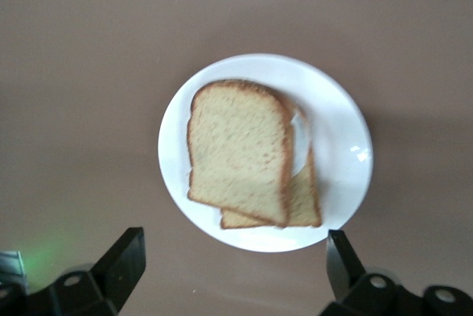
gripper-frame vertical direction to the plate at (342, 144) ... Up.
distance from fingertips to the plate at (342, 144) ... 18.6 cm.
